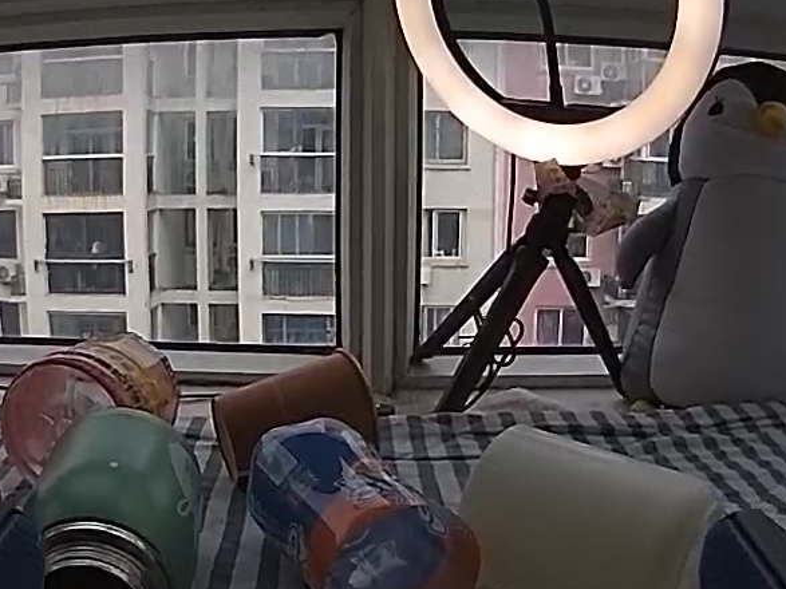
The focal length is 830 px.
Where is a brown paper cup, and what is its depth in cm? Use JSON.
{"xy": [331, 386], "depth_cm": 47.7}
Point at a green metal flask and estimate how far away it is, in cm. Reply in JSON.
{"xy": [114, 506], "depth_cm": 29.4}
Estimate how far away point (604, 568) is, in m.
0.296
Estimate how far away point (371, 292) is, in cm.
70.0
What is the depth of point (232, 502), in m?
0.447
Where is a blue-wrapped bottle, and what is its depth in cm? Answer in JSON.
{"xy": [390, 566], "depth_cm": 29.5}
